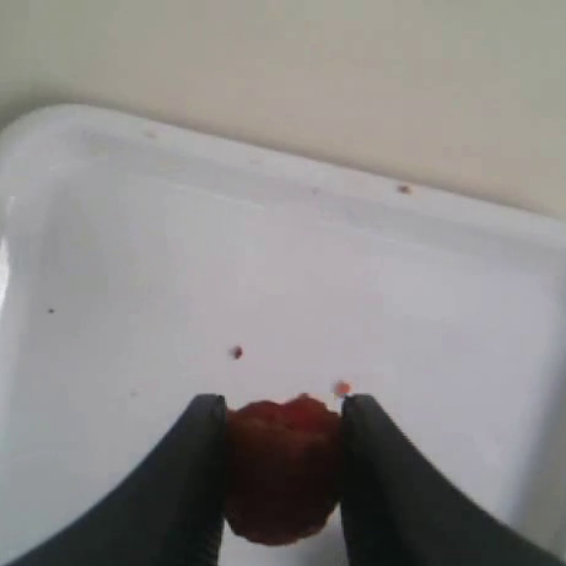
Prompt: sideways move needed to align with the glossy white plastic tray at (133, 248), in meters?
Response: Left 0.044 m

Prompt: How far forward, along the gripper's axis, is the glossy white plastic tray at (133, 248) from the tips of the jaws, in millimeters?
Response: ~72 mm

